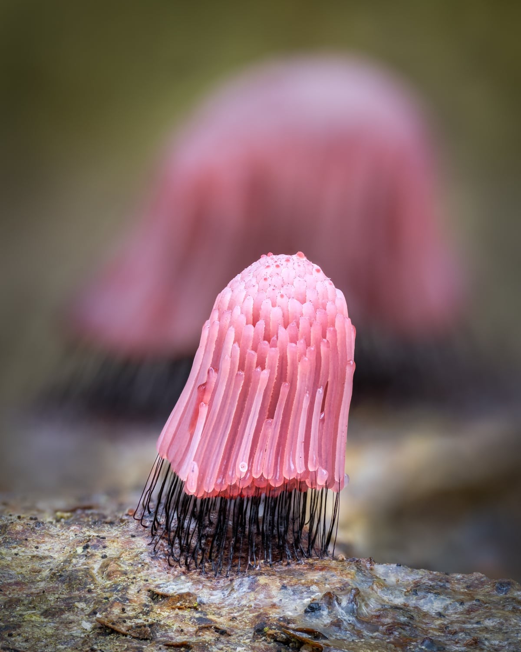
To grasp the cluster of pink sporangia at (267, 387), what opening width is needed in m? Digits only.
0.006

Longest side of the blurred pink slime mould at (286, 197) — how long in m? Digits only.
0.020

